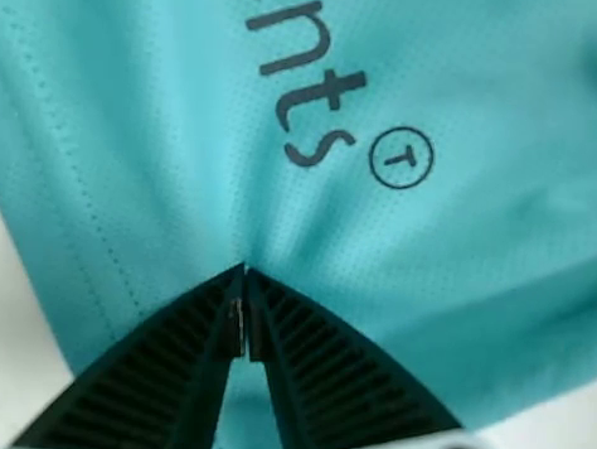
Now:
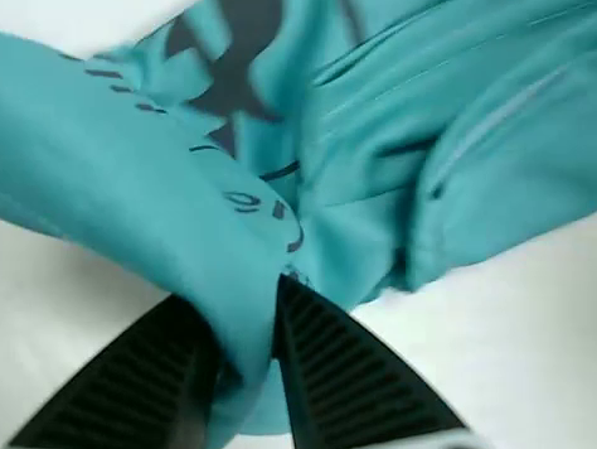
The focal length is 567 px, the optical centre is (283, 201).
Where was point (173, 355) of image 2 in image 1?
on the gripper
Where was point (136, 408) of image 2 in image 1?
on the gripper
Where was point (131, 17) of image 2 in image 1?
out of view
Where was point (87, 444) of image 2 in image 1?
on the gripper
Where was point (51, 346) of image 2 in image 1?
out of view
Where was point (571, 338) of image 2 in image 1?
out of view
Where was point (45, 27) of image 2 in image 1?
out of view
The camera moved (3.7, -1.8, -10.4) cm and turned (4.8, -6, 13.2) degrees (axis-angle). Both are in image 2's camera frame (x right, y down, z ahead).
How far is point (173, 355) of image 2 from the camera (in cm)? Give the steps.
Match in image 1: it moves with the camera, so can't triangulate
Estimated depth ≈ 10.1 cm
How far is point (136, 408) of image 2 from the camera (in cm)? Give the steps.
Match in image 1: it moves with the camera, so can't triangulate
Estimated depth ≈ 8.8 cm
